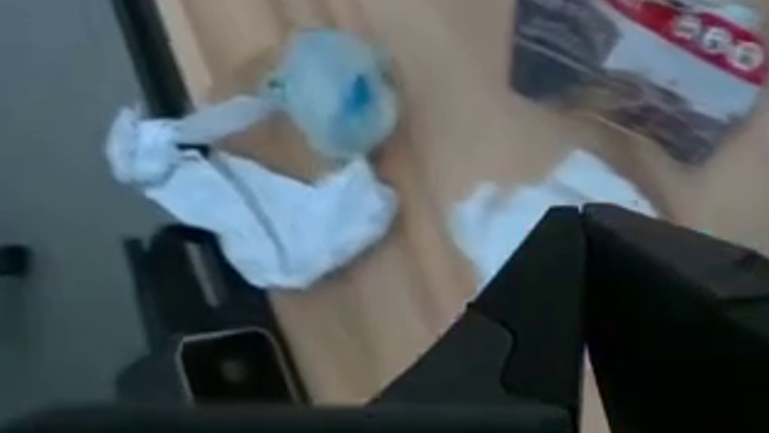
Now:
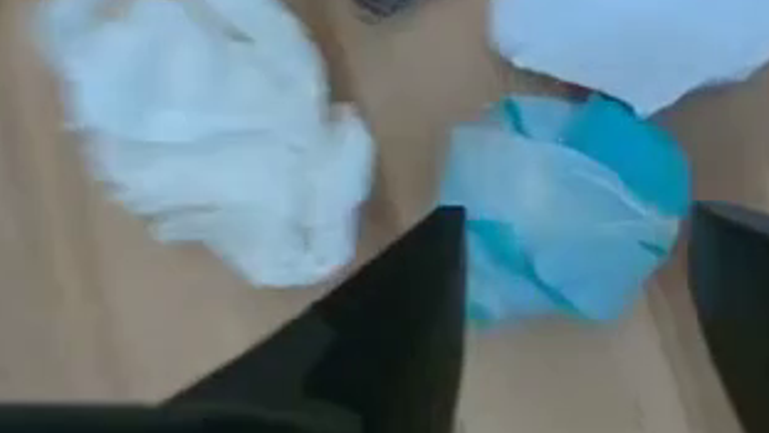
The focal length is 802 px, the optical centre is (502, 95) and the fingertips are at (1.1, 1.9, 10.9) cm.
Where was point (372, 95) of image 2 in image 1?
[699, 225]
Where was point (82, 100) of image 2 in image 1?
[483, 271]
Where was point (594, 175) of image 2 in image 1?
out of view
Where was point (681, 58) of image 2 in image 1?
out of view
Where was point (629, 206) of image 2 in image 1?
out of view
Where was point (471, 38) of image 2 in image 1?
[767, 166]
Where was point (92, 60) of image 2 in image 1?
[489, 241]
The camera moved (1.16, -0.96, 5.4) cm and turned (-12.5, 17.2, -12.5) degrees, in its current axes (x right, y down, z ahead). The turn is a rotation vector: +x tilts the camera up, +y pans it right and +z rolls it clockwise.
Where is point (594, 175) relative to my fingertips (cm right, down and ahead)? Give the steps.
In image 1: out of view, so can't triangulate
Depth ≈ 15.8 cm
Right of the camera = (x - centre x) · depth / focal length = (594 - 502) · 15.8 / 802 = 1.8 cm
Down from the camera = (y - centre y) · depth / focal length = (175 - 95) · 15.8 / 802 = 1.6 cm
Offset = (right, down, depth) - fingertips = (1.8, 1.6, 15.8) - (1.1, 1.9, 10.9) = (0.7, -0.3, 4.9) cm
Would closing now pinch that exact spot? no
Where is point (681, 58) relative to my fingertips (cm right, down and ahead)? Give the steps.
In image 1: out of view, so can't triangulate
Depth ≈ 18.3 cm
Right of the camera = (x - centre x) · depth / focal length = (681 - 502) · 18.3 / 802 = 4.1 cm
Down from the camera = (y - centre y) · depth / focal length = (58 - 95) · 18.3 / 802 = -0.8 cm
Offset = (right, down, depth) - fingertips = (4.1, -0.8, 18.3) - (1.1, 1.9, 10.9) = (3.0, -2.7, 7.4) cm
Would closing now pinch that exact spot? no
